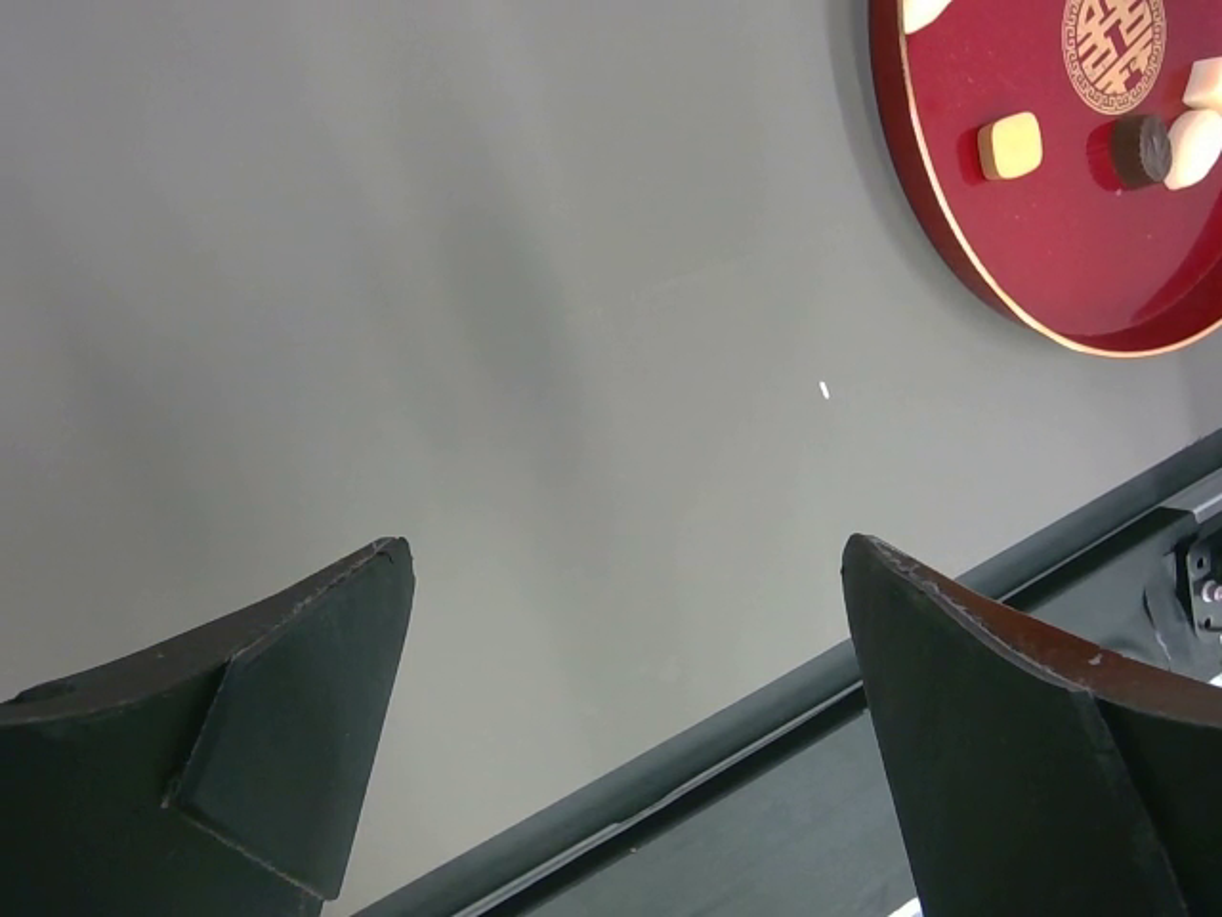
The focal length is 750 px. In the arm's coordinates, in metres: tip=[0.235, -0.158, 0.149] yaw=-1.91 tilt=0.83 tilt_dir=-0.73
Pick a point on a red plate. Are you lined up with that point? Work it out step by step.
Red plate: at (1110, 268)
Spot straight below the gripper: (489, 473)
Offset right in the picture ≈ 0.317 m
Offset up in the picture ≈ 0.087 m
Picture right, in the arm's axes = (cos(yaw), sin(yaw)) = (cos(-1.91), sin(-1.91)) = (-0.333, -0.943)
Picture up, in the arm's axes = (-sin(yaw), cos(yaw)) = (0.943, -0.333)
Move = offset right · picture right + offset up · picture up = 0.317 · (-0.333, -0.943) + 0.087 · (0.943, -0.333) = (-0.024, -0.328) m
Target = tip + move = (0.235, -0.158) + (-0.024, -0.328) = (0.211, -0.486) m
Length of the move = √((-0.024)² + (-0.328)²) = 0.329 m
Lined up (within 0.02 m)? 0.329 ≥ 0.02, so no
